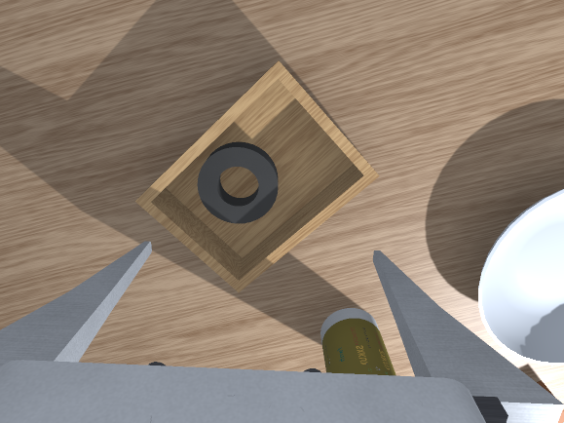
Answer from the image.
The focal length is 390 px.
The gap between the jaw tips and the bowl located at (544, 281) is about 30.7cm.
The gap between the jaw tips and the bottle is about 18.7cm.
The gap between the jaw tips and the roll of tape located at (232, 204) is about 13.8cm.
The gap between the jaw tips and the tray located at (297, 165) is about 15.0cm.
